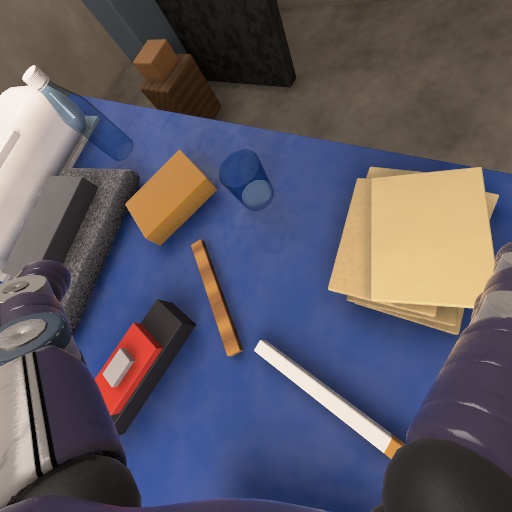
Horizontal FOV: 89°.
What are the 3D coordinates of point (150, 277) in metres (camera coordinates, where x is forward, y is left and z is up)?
(0.435, 0.178, -0.036)

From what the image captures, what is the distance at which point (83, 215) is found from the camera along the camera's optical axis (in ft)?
1.63

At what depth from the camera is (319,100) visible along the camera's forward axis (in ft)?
4.59

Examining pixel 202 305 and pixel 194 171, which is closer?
pixel 202 305

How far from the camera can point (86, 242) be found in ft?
1.55

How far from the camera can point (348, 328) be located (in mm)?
297

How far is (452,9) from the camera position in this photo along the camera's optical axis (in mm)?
1265

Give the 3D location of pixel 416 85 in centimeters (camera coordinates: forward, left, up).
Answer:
(120.8, -75.1, 79.7)

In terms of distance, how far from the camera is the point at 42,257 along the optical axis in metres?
0.45

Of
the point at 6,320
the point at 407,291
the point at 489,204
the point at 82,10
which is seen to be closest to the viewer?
the point at 6,320

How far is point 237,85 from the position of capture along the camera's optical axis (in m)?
1.70

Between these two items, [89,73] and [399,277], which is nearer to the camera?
[399,277]

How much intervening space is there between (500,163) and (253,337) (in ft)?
3.98

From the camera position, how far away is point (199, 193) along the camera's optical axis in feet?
1.38

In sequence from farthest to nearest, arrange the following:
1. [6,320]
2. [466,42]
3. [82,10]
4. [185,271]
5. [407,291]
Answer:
[82,10] → [466,42] → [185,271] → [407,291] → [6,320]

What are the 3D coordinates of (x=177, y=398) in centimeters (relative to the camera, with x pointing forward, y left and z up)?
(34.8, 10.6, -19.2)

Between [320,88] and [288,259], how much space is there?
57.07 inches

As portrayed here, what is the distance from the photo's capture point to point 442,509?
0.03 meters

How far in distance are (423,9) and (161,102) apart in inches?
57.75

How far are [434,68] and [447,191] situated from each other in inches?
54.93

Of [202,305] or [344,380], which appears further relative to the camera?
[202,305]

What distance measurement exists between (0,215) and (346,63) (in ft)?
5.43

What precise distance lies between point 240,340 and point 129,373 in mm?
147
